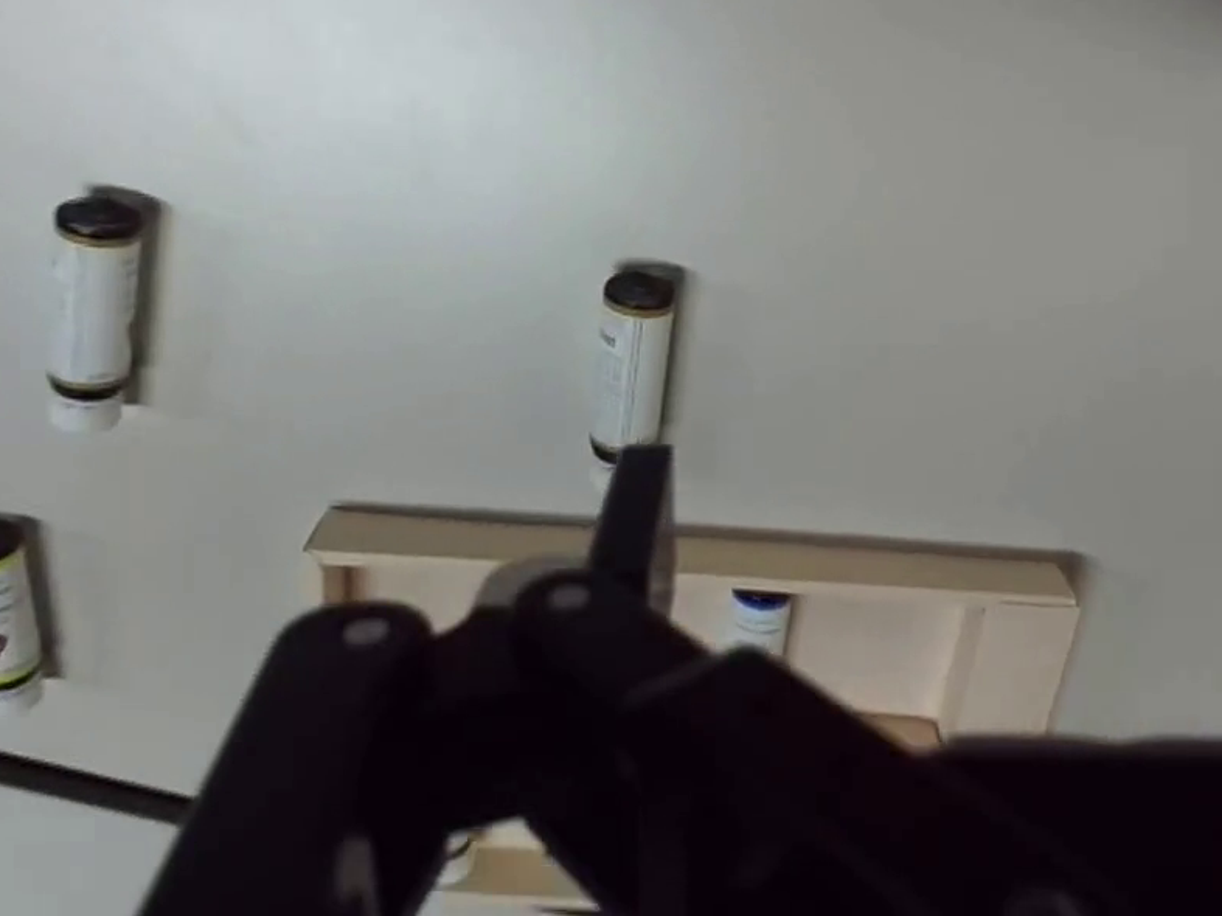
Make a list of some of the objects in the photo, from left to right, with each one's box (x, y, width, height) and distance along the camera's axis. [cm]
- white bottle: [48, 196, 96, 237]; 35.2 cm
- beige tray: [306, 508, 773, 397]; 46.3 cm
- white bottle: [590, 267, 87, 200]; 37.1 cm

